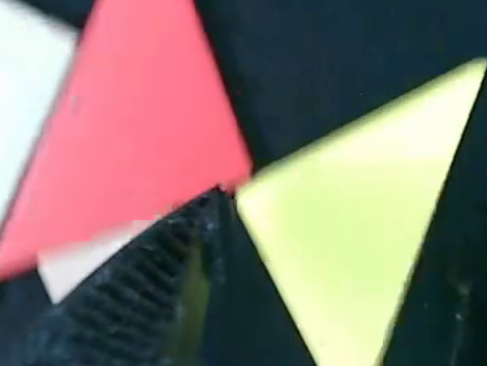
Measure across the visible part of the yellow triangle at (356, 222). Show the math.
Physical size ≈ 4.7 cm
Edge pixels: (247, 183), (421, 246)
Size in the image = √((421 − 247)² + (246 − 183)²) = 185 px
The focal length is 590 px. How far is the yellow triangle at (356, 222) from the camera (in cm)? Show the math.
Depth = focal length × physical size ÷ size in the image = 590 × 4.7 ÷ 185 = 15.0 cm
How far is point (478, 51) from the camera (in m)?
0.149
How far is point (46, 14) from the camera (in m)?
0.139
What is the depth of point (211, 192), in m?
0.128
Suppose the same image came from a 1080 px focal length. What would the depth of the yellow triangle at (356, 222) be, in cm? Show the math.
Depth = focal length × physical size ÷ size in the image = 1080 × 4.7 ÷ 185 = 27.4 cm
